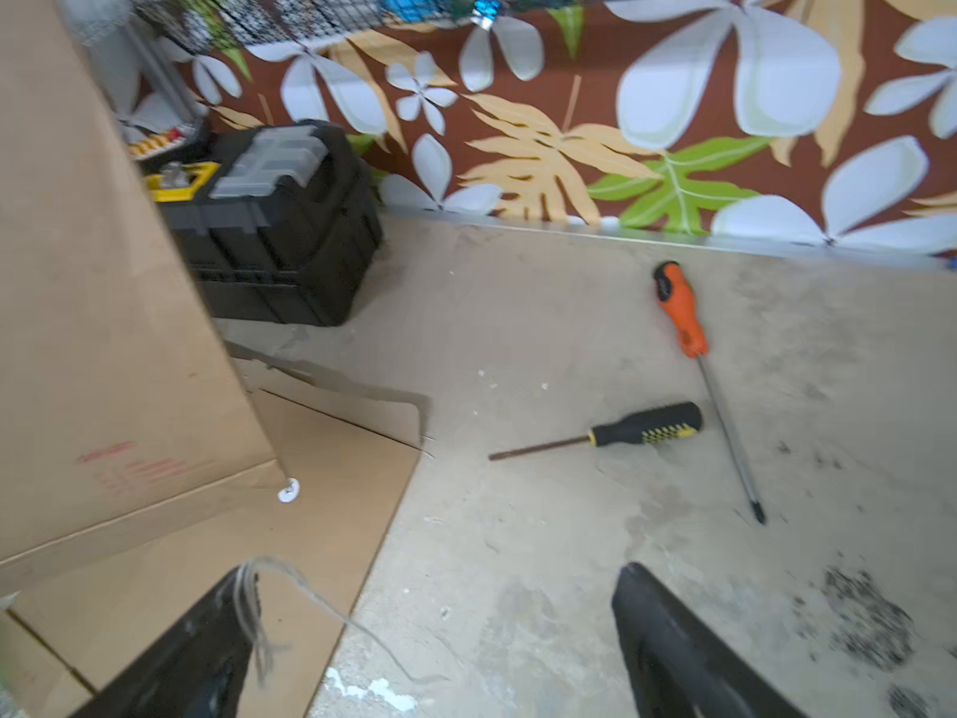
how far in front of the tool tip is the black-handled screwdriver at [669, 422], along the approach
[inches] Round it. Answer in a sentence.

The fingertips would draw even with the black-handled screwdriver at [669, 422] after a forward move of 9 in.

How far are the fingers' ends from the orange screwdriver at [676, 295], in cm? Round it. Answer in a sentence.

The gap from the gripper tips to the orange screwdriver at [676, 295] is around 43 cm.

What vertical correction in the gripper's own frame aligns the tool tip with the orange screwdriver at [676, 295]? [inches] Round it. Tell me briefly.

Move the gripper 2 in down.

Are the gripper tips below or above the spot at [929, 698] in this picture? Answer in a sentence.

In the picture, the gripper tips are above the spot at [929, 698].

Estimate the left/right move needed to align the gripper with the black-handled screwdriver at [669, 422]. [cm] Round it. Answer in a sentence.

The lateral move that lines the hand up with the black-handled screwdriver at [669, 422] is 21 cm right.

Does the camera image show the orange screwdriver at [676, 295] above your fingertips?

Yes.

